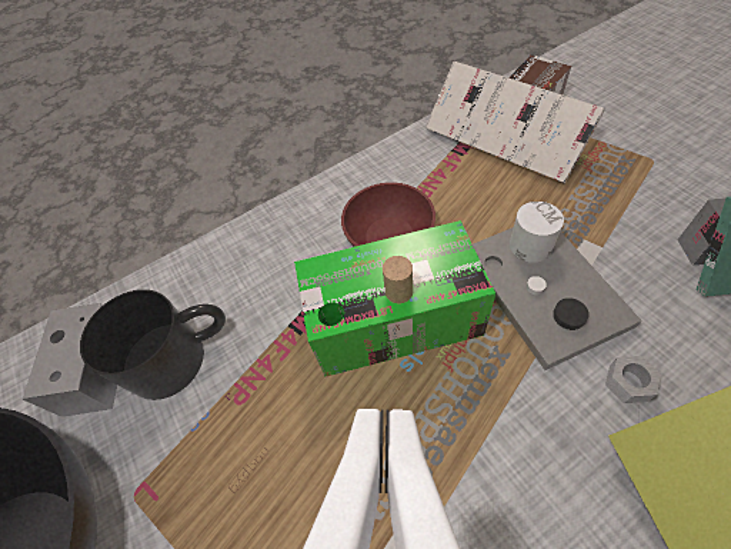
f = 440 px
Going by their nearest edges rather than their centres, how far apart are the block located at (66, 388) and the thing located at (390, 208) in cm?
Around 23 cm.
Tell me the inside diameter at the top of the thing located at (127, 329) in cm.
Around 7 cm.
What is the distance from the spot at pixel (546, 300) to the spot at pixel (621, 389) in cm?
Around 9 cm.
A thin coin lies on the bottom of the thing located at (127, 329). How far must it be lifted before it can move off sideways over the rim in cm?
Around 6 cm.
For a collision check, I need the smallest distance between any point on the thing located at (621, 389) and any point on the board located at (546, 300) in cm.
Around 2 cm.
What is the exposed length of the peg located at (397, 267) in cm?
Around 3 cm.
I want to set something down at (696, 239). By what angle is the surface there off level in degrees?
Around 90°.
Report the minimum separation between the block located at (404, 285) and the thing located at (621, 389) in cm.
Around 10 cm.
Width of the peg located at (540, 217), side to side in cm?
Around 4 cm.
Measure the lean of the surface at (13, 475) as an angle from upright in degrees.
Around 39°.
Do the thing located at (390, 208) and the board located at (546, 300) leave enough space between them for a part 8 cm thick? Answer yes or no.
No.
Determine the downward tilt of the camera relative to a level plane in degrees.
Around 56°.
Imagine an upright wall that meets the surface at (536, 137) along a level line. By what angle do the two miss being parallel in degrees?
Around 47°.
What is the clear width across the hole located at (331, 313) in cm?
Around 2 cm.
